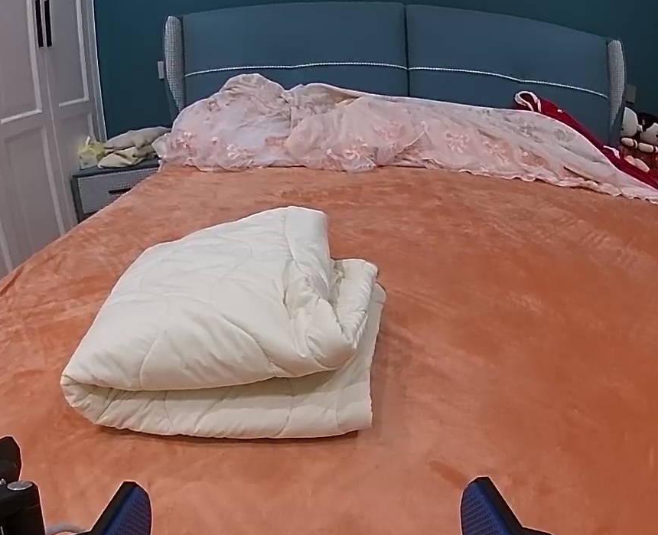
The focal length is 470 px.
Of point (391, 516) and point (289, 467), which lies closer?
point (391, 516)

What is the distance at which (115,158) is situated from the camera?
71.03 inches

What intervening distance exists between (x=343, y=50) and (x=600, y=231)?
1.23m

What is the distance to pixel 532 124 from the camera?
1464 mm

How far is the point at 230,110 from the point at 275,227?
1.19 metres

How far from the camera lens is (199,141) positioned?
146.8cm

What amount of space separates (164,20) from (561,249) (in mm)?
1876

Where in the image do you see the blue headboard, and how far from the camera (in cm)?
(381, 50), 173.7 cm

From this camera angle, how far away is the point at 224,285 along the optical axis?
1.231 feet

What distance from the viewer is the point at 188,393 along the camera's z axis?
34.7 cm

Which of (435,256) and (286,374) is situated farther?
(435,256)

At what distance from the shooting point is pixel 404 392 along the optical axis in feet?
1.36

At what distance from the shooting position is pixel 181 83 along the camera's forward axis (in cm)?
178.8

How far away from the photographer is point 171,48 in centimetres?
173.2

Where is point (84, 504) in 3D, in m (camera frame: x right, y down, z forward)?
(-0.181, 0.166, 0.283)

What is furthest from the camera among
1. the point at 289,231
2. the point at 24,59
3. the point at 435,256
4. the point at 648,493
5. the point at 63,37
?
the point at 63,37

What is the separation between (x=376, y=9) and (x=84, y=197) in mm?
1423

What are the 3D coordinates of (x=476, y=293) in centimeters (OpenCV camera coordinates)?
(19.5, 3.0, 61.0)
